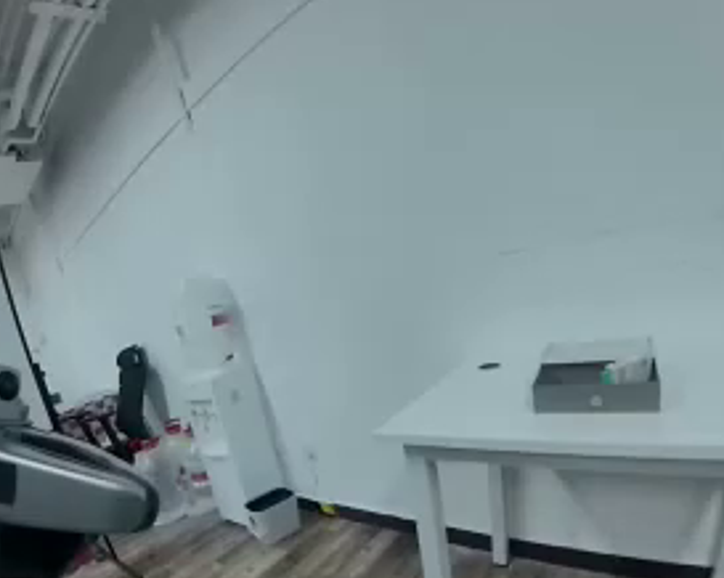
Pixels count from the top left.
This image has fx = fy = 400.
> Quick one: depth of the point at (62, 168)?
It's roughly 2363 millimeters from the lens.
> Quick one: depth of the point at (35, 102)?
It's roughly 1699 millimeters from the lens.
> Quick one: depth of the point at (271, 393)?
It's roughly 1632 millimeters from the lens.
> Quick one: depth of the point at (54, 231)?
It's roughly 2618 millimeters from the lens.
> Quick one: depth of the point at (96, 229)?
It's roughly 2225 millimeters from the lens.
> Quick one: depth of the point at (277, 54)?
It's roughly 1365 millimeters from the lens.
